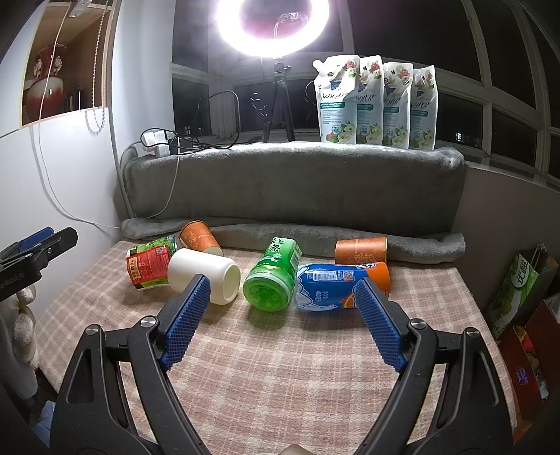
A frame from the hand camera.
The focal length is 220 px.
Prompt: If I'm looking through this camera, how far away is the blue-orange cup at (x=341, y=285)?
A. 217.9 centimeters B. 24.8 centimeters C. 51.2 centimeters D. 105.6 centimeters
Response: B

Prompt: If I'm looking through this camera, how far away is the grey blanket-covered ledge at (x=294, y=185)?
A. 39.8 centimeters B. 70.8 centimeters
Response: A

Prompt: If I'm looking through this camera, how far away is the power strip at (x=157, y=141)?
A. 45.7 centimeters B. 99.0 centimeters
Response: A

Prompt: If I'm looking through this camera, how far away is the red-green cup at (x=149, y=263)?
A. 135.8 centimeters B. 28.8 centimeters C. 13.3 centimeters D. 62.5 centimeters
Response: B

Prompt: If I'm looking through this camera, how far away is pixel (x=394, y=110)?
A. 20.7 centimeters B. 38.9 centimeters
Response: B

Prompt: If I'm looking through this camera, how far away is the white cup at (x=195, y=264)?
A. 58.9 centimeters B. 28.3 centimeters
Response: B

